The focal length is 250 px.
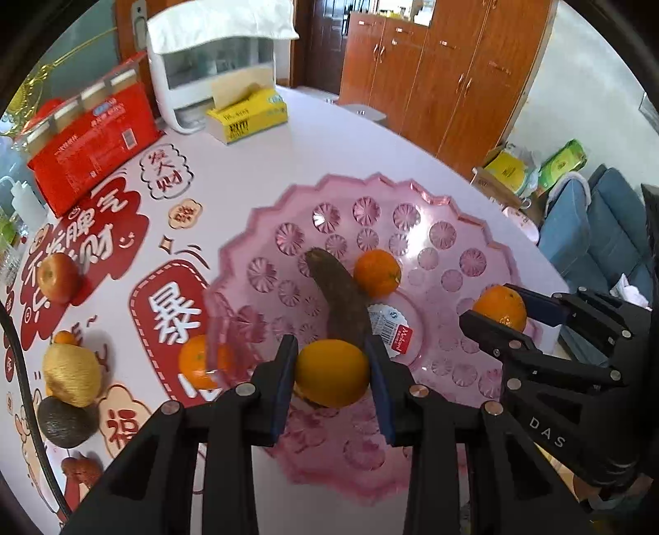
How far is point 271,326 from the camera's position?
19.2 centimetres

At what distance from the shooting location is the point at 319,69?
7.302ft

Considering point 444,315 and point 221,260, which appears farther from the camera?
point 444,315

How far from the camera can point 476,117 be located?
1.135m

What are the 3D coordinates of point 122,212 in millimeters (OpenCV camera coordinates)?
(-312, -101, 282)

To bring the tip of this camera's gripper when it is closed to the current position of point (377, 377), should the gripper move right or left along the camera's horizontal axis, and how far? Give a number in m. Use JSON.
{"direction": "right", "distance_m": 0.019}

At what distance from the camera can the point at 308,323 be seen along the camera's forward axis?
0.216 metres

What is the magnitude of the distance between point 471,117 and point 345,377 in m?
1.747

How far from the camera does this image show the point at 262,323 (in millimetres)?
186

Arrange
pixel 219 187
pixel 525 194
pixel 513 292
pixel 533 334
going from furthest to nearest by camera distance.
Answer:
pixel 525 194
pixel 219 187
pixel 533 334
pixel 513 292

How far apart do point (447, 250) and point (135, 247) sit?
1.211ft

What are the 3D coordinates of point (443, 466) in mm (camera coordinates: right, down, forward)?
(28, 45, 44)

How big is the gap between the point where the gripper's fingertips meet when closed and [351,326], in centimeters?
6.4

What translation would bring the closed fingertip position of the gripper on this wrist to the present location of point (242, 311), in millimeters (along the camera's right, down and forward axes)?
(-61, -11, 44)

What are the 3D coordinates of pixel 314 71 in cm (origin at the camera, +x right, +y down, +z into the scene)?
(-15.5, -250.1, 228.8)

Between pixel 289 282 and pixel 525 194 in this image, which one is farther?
pixel 525 194

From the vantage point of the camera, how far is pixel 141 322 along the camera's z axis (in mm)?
208

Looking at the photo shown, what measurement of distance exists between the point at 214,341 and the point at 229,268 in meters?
0.056

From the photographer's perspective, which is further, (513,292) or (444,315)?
(444,315)

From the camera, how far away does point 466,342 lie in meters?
0.205

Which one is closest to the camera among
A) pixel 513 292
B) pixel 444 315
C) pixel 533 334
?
pixel 513 292

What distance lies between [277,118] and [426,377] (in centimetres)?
47.2

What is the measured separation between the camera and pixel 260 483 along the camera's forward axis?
0.150m

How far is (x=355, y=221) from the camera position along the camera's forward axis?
247mm

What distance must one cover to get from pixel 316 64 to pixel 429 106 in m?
1.825

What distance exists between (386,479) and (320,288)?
0.158 m

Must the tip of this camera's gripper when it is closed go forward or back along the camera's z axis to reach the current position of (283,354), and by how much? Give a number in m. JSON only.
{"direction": "back", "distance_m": 0.031}
